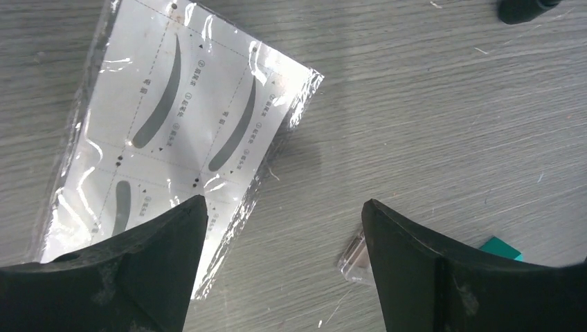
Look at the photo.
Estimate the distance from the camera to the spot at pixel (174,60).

12.7 centimeters

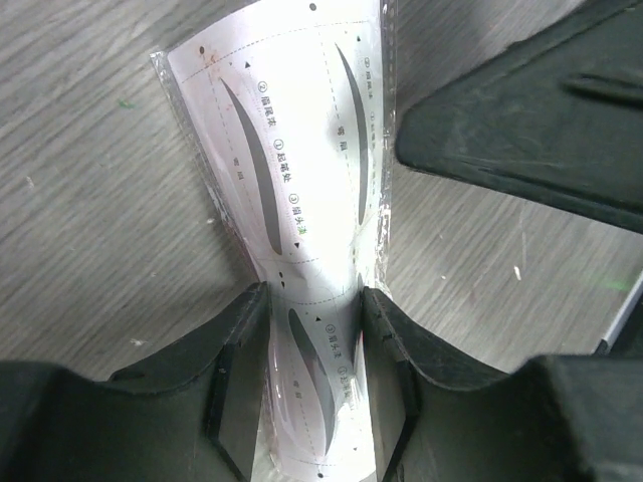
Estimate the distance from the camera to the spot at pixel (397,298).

18.8 centimeters

